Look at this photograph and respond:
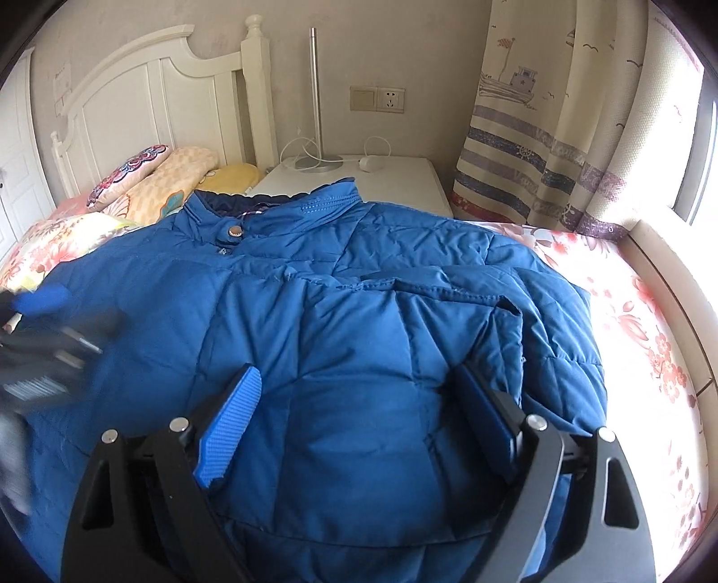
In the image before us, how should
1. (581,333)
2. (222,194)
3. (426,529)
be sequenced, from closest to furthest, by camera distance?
(426,529) → (581,333) → (222,194)

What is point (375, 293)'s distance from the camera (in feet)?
0.417

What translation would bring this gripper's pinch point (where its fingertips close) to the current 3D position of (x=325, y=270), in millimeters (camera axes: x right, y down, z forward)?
(-20, -52, 37)

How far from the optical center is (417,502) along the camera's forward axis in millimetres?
71

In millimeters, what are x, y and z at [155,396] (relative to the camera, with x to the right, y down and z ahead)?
(-91, 45, 95)

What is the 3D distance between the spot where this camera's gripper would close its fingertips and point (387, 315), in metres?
0.033

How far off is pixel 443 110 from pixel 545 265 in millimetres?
792

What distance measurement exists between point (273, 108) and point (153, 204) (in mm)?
486

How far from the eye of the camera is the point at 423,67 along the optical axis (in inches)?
24.19

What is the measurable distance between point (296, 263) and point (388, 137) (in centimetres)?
81.4

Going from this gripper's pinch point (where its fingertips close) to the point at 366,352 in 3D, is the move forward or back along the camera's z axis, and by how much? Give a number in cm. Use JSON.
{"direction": "back", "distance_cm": 2.2}

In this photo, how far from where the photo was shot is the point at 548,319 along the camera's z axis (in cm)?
12.5

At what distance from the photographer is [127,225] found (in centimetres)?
30.3

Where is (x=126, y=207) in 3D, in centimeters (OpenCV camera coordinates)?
(-65.4, -25.2, 55.4)

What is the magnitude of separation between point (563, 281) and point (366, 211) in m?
0.163

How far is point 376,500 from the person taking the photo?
0.072 m

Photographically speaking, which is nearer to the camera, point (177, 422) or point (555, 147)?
point (177, 422)

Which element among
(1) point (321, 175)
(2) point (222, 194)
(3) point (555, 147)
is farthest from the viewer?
(1) point (321, 175)

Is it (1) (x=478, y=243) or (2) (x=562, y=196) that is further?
(2) (x=562, y=196)

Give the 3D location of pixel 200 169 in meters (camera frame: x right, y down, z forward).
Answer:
(-0.519, -0.420, 0.745)

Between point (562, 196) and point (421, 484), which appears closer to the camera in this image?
point (421, 484)

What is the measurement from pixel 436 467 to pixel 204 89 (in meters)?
1.099

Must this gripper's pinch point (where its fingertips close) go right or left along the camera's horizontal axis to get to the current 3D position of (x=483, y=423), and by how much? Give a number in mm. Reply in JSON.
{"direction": "right", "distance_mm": 42}

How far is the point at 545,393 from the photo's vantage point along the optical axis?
100mm

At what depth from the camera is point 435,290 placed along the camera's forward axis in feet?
0.416

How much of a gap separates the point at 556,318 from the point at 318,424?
133 millimetres

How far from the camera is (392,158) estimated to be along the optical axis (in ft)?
2.651
